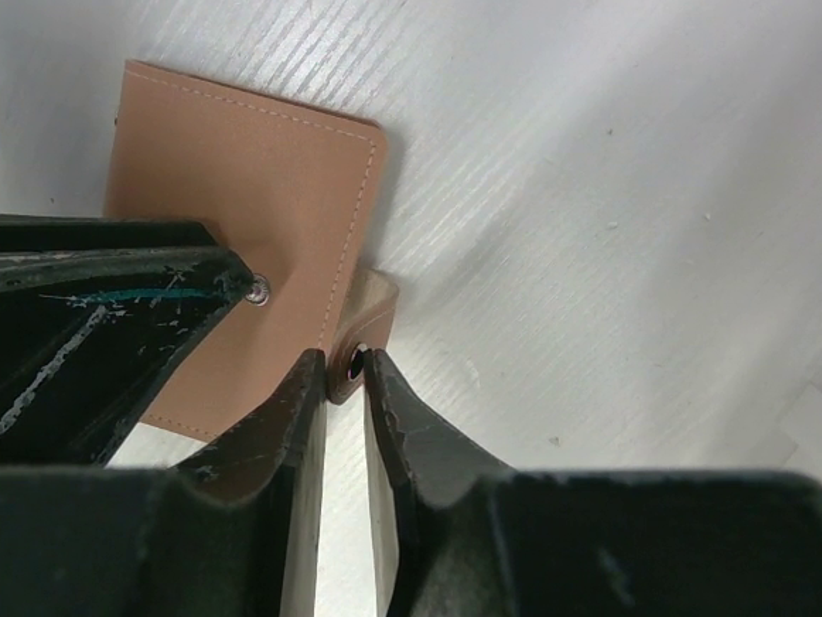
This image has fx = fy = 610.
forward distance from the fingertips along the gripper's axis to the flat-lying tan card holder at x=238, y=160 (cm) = 5
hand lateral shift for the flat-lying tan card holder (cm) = left: 3
